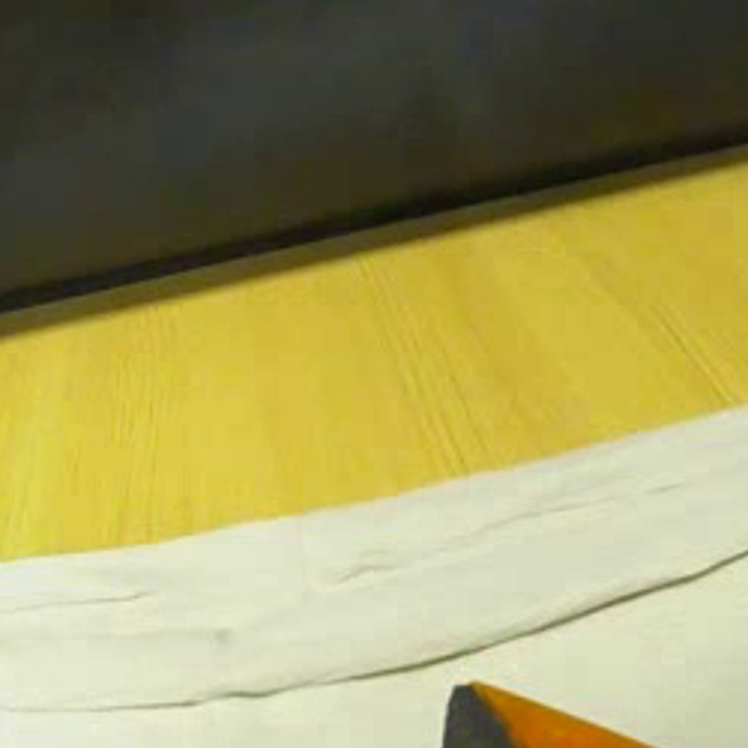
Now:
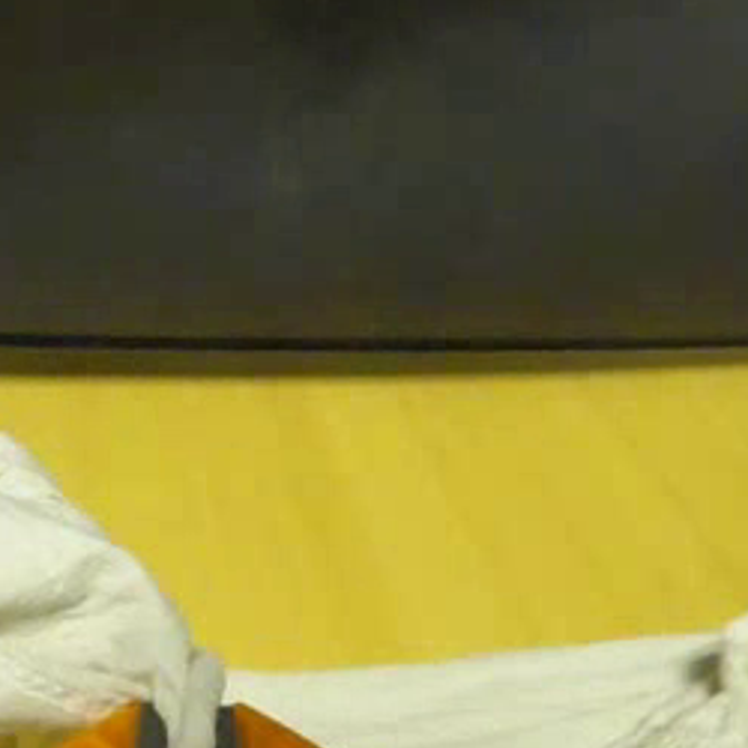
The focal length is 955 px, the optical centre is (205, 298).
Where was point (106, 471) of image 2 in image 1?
[282, 348]
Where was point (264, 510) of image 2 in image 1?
[447, 352]
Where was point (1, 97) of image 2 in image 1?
[93, 42]
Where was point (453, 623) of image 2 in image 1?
[644, 415]
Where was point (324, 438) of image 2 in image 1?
[497, 282]
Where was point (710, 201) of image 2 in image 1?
out of view
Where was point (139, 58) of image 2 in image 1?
out of view
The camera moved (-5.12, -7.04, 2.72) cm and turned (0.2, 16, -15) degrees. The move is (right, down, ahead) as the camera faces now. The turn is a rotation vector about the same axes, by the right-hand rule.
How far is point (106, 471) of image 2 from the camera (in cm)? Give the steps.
Same point in image 1: (282, 348)
Lens distortion: too large to triangulate
Estimated depth ≈ 46.1 cm
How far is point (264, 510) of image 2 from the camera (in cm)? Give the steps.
Same point in image 1: (447, 352)
Lens distortion: too large to triangulate
Estimated depth ≈ 44.8 cm
